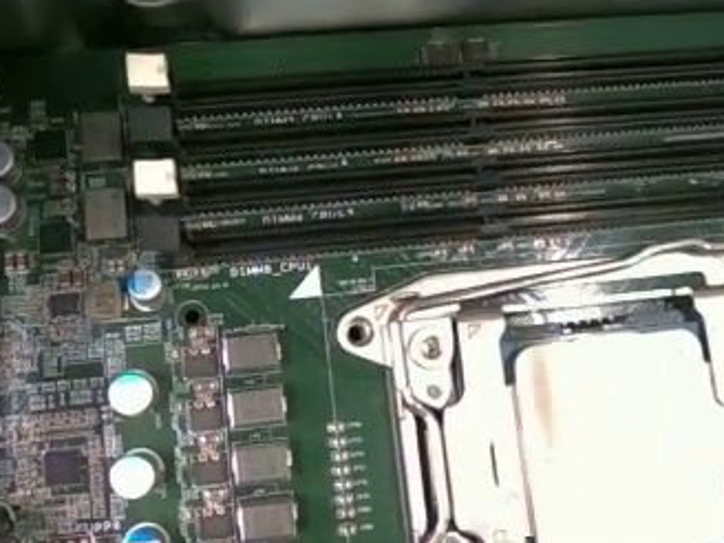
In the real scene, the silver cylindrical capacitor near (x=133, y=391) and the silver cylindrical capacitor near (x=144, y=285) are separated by 2.0 centimetres, point to point.
